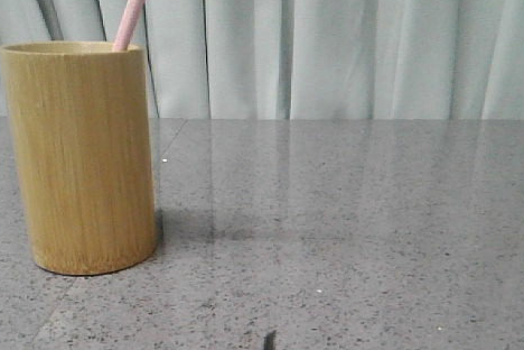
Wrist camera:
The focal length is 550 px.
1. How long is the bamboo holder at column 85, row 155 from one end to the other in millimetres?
Somewhere around 149mm.
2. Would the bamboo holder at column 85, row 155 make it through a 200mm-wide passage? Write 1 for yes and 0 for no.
1
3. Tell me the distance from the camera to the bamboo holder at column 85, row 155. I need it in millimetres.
That's 312mm.
